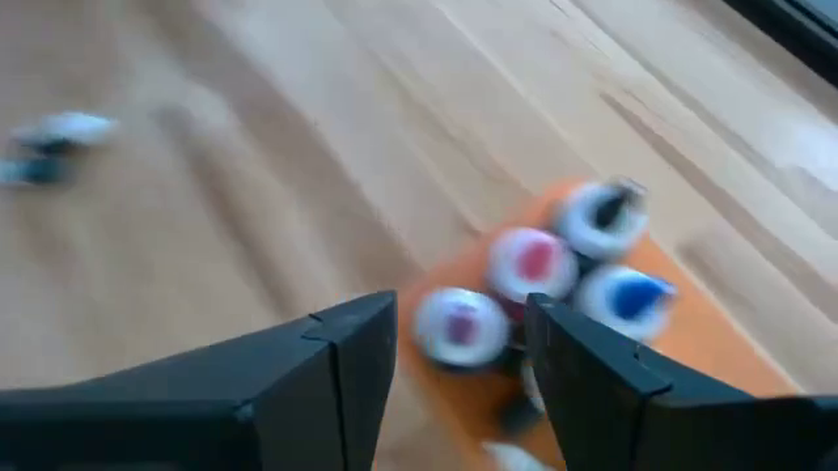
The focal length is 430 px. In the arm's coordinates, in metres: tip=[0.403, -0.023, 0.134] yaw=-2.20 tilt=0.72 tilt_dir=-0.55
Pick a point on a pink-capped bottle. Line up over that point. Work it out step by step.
Pink-capped bottle: at (461, 325)
Spot straight below the gripper: (466, 332)
Gap right in the image ≈ -0.002 m
Gap up in the image ≈ 0.002 m
Image right, in the arm's axes = (cos(yaw), sin(yaw)) = (cos(-2.20), sin(-2.20)) = (-0.589, -0.808)
Image up, in the arm's axes = (-sin(yaw), cos(yaw)) = (0.808, -0.589)
Move = gap right * image right + gap up * image up = -0.002 * (-0.589, -0.808) + 0.002 * (0.808, -0.589) = (0.003, 0.000) m
Target = tip + move = (0.403, -0.023) + (0.003, 0.000) = (0.406, -0.023) m
Length of the move = sqrt(0.003^2 + 0.000^2) = 0.003 m
Lined up to begin with (within 0.02 m)? 0.003 < 0.02, so yes
